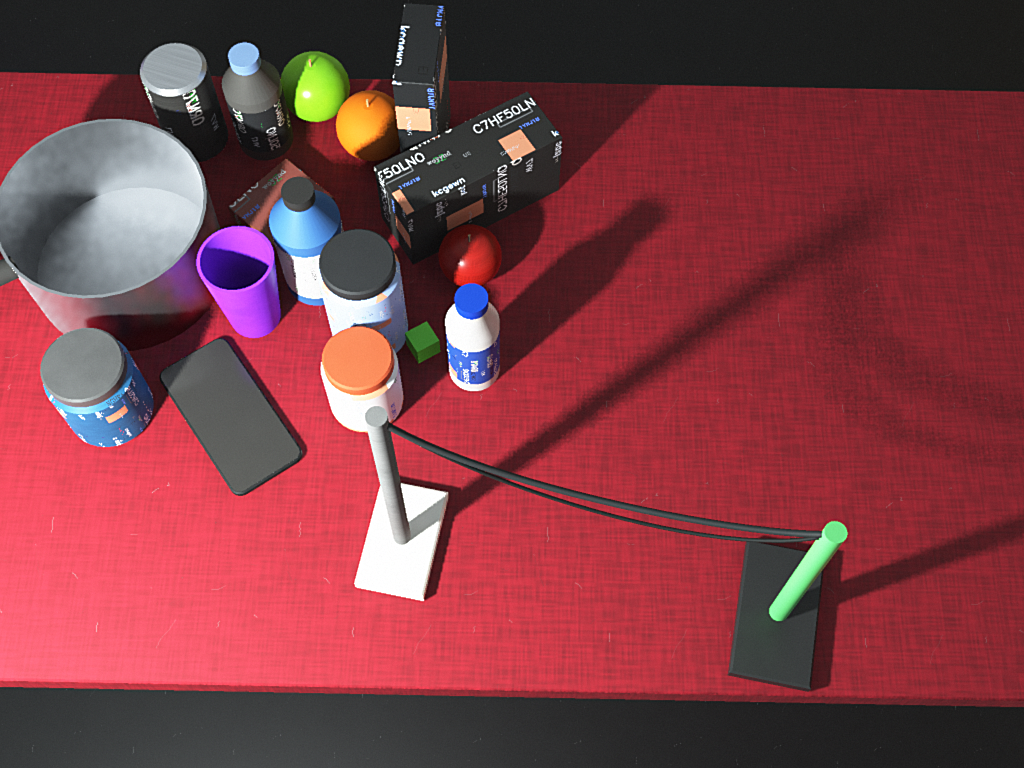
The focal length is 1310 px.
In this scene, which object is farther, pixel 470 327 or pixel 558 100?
pixel 558 100

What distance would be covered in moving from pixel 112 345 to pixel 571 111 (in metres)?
0.56

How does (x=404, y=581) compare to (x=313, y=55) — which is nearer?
(x=404, y=581)

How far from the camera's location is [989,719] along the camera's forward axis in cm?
202.0

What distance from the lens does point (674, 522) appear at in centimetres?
123.1

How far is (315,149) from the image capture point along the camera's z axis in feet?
4.62

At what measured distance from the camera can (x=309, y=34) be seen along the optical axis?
8.447ft

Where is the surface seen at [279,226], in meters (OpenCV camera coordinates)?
(-0.217, -0.147, 1.224)

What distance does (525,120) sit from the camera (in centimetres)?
130.9

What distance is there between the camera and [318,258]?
1247 mm

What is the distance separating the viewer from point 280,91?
1333 mm

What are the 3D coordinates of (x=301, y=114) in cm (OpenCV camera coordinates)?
(-22.3, -28.5, 138.8)

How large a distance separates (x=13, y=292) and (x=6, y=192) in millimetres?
119

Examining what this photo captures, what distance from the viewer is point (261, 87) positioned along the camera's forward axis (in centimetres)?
130.8

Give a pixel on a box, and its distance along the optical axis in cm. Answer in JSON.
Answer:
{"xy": [469, 175], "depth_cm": 128.1}

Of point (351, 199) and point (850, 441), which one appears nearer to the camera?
point (850, 441)

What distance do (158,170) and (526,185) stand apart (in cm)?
37.8

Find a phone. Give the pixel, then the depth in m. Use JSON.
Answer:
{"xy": [230, 416], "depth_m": 1.265}

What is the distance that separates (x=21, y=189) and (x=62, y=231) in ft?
0.28
